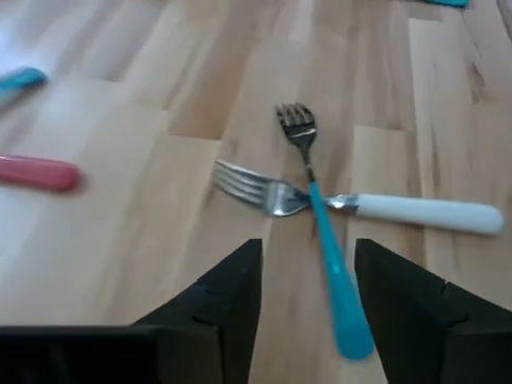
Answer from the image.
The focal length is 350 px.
**Question:** Would rotating the camera to the right push the white-handled fork at 365,203 further from the centre of view?
[A] no [B] yes
**Answer:** A

**Question:** For the white-handled fork at 365,203 to be deleted by the crop, which half of the frame should be trimmed off, right or left?
[A] left [B] right
**Answer:** B

